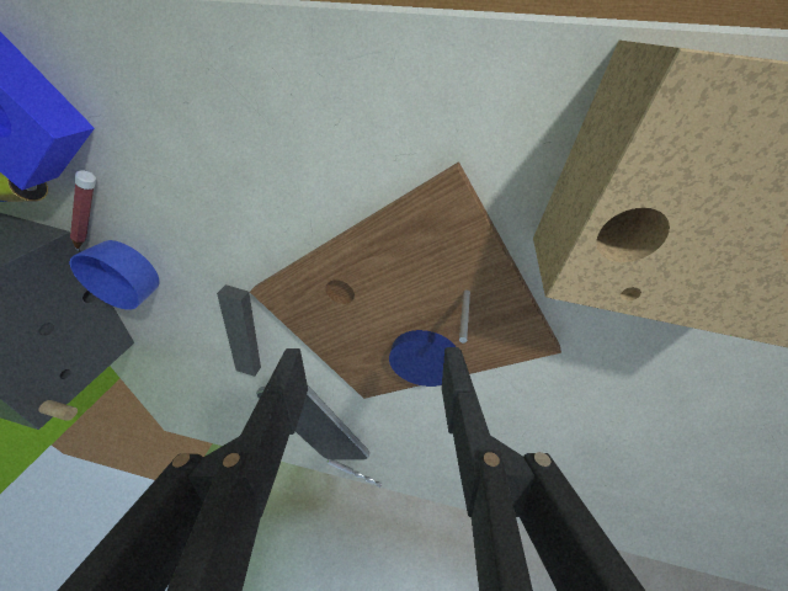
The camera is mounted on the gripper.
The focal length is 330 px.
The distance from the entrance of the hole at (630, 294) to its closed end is 0.4cm.
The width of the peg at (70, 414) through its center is 1.1cm.
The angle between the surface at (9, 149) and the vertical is 90 degrees.
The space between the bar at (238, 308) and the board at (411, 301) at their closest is 1.0cm.
